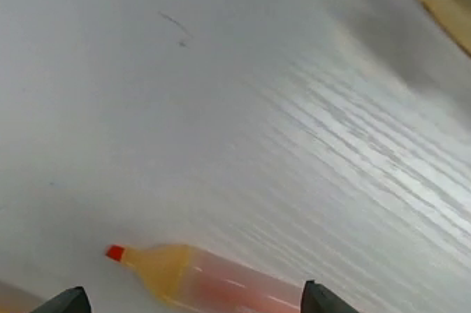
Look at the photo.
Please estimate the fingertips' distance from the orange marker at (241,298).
About 54 millimetres.
